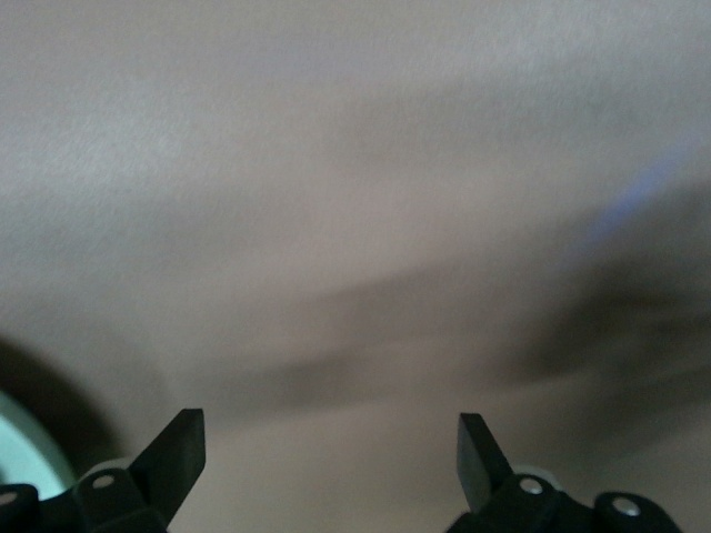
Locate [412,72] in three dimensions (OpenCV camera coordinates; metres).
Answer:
(0.023, -0.085, 0.183)

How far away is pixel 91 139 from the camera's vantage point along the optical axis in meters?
0.186

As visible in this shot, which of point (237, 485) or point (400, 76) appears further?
point (237, 485)

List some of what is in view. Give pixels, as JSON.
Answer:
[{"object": "pale green plate", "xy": [20, 453]}]

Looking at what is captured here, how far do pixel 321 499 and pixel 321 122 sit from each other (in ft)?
0.676

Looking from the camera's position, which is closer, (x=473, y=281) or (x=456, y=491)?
(x=473, y=281)

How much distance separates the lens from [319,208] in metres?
0.199

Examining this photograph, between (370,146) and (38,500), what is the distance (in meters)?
0.163

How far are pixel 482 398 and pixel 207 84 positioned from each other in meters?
0.204

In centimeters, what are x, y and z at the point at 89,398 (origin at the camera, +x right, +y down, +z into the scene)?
(-14.0, 6.6, 22.2)

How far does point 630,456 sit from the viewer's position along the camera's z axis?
248 mm

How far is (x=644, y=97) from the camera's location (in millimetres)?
189

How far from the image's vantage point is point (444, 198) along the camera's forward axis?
0.199 metres

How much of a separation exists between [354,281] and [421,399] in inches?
2.99

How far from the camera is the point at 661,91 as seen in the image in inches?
7.44

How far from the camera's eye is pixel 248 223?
0.199 meters

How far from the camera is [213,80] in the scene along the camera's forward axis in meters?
0.181
